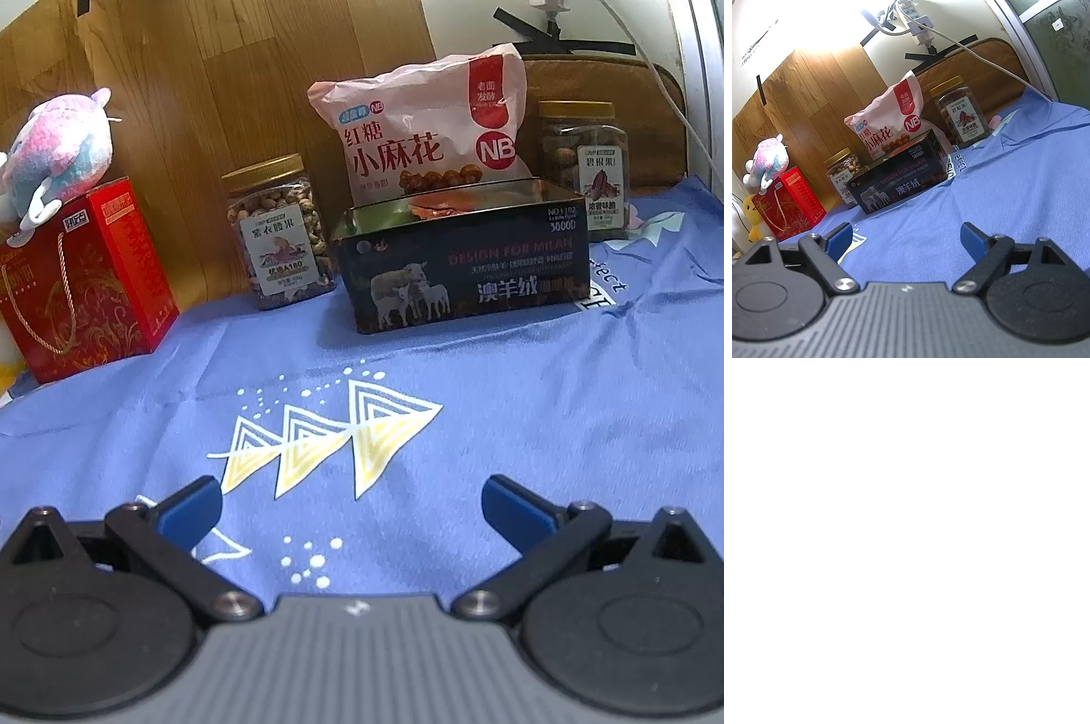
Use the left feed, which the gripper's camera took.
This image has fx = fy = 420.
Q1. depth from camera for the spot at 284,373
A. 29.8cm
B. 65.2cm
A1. A.

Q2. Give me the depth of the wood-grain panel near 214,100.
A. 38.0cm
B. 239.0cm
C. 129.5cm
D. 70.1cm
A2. A.

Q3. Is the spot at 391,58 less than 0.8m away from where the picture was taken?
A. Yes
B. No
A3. A.

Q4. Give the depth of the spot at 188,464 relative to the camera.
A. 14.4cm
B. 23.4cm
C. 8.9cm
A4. B.

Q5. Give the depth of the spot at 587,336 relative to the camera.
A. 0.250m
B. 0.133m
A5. A.

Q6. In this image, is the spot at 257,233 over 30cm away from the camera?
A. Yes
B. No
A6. A.

